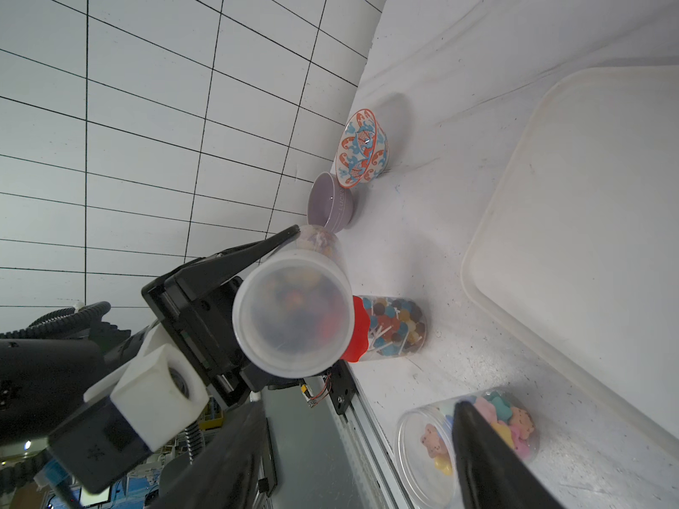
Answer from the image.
- The lid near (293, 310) is where the plain lilac bowl near (339, 202) needs to go. Does it have to move closer to the camera or farther from the camera?
= closer
- Can you say whether moving the gripper left would take it away from the lid?
= Nope
- Where is the jar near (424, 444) relative to the lid in the image, left or right?
= right
- Considering only vertical motion in the image, which direction moves the gripper away from the jar?
= up
